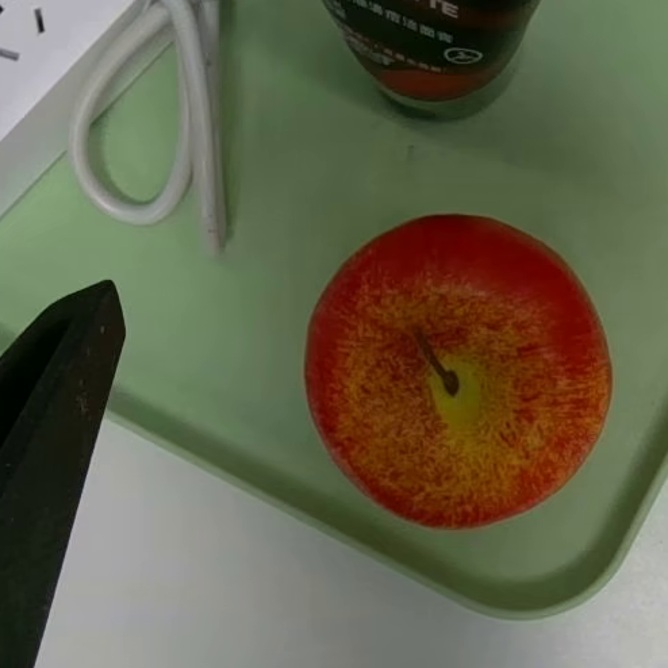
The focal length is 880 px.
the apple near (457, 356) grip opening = 7 centimeters.
